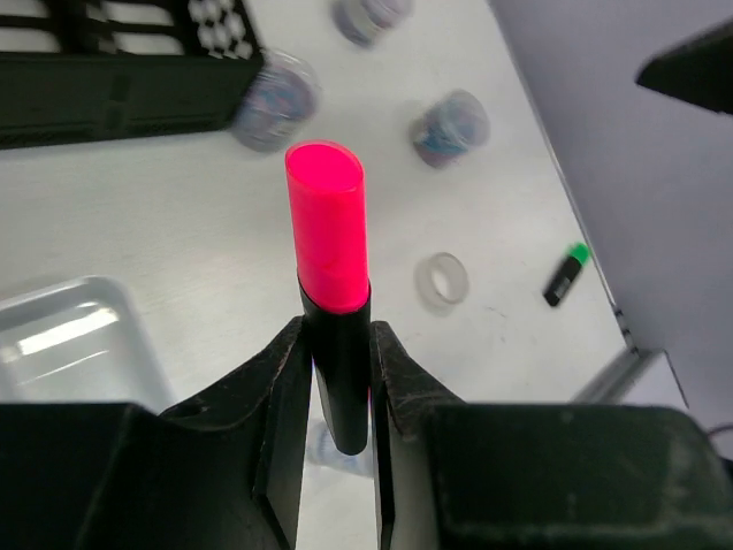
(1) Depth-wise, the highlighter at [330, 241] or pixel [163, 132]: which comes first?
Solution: The highlighter at [330, 241]
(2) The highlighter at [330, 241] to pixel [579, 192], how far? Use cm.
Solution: 66.0 centimetres
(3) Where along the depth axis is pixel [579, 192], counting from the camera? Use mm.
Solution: 663 millimetres
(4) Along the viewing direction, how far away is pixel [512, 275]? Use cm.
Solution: 50.9 centimetres
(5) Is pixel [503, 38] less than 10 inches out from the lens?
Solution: No
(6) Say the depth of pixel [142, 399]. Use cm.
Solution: 27.3 centimetres
